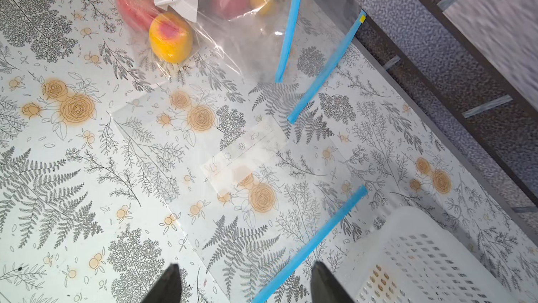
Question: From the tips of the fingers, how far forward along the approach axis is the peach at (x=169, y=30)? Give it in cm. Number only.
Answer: 29.8

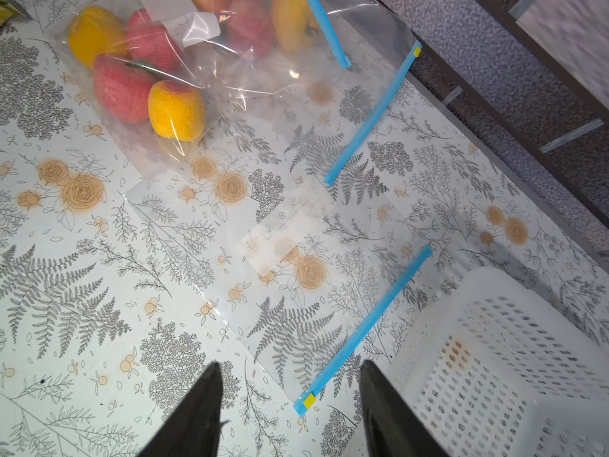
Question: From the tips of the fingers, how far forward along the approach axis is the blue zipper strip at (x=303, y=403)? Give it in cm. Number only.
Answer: 11.7

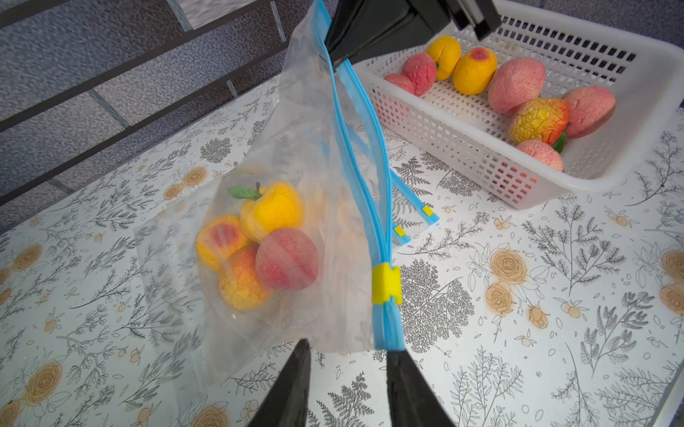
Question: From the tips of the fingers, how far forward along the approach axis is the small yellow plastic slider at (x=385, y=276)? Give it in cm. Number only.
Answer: 1.4

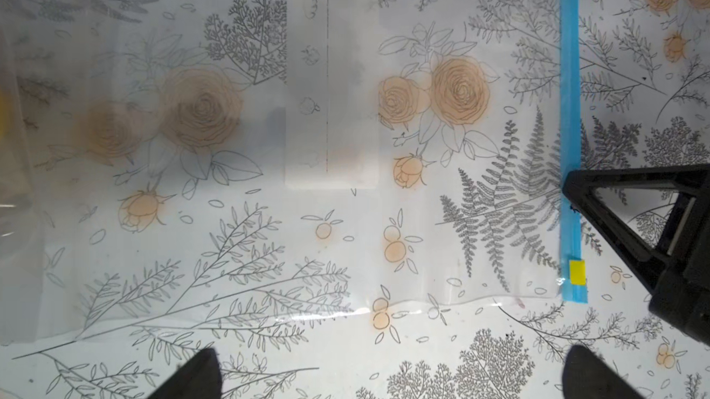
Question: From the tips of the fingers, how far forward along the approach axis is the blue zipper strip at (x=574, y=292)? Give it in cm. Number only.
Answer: 11.0

